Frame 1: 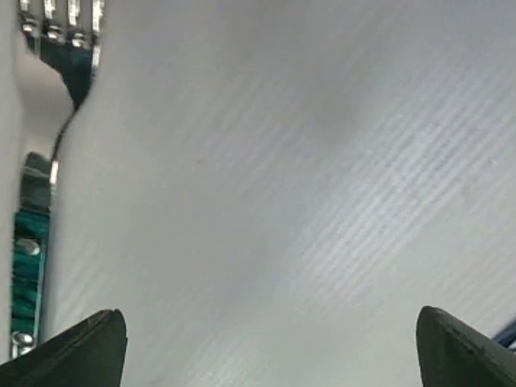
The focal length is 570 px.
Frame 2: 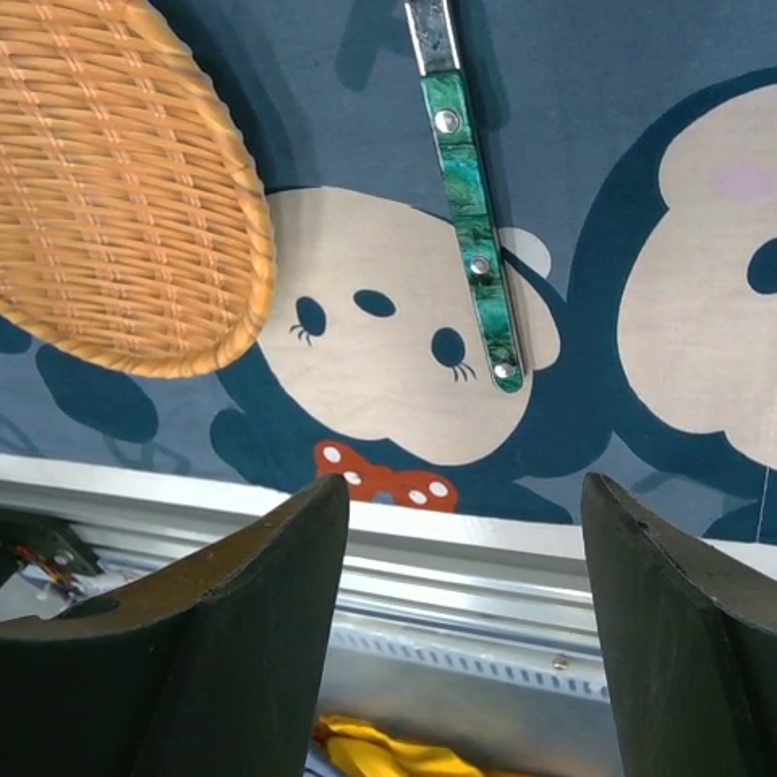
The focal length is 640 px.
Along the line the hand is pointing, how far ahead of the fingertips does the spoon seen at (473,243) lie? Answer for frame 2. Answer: approximately 8.2 cm
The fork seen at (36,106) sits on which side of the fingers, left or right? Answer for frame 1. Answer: left
